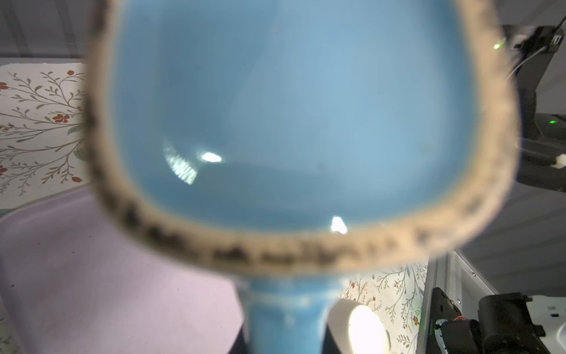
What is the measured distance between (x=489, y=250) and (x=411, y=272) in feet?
0.983

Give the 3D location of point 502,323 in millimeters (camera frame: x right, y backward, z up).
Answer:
(315, -285, -197)

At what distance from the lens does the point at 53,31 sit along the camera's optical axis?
0.313 m

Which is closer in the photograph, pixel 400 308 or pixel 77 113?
pixel 77 113

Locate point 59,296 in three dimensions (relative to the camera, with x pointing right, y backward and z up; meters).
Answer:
(-0.208, -0.185, -0.104)

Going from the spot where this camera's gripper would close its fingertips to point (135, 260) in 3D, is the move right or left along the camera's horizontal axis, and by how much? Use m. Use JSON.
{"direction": "left", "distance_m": 0.167}

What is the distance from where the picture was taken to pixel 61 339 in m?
0.173

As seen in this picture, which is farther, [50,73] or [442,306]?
[442,306]

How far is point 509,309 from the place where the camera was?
289mm

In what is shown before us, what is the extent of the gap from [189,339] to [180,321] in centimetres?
1.9

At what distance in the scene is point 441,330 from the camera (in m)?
0.363

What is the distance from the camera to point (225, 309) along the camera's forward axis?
0.787 feet

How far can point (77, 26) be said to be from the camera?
0.326 metres

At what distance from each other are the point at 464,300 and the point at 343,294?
14.66 inches

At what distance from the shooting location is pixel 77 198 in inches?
8.94

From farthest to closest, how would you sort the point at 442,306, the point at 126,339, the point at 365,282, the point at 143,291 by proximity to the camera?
the point at 442,306, the point at 365,282, the point at 143,291, the point at 126,339

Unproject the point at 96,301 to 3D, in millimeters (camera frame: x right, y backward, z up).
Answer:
(-183, -194, -114)

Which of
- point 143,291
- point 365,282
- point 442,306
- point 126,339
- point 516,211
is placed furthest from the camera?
point 516,211

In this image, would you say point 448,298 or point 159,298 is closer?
point 159,298

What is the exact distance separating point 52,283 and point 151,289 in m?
0.082

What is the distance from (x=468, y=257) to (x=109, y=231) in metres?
0.835

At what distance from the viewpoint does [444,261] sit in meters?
0.523

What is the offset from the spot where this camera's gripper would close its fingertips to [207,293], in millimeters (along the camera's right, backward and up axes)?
(-91, -147, -81)

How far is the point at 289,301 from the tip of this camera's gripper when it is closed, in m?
0.006

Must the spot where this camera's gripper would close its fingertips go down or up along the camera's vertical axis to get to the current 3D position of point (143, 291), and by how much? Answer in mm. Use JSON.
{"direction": "down", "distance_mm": 64}

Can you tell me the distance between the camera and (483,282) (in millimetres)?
558
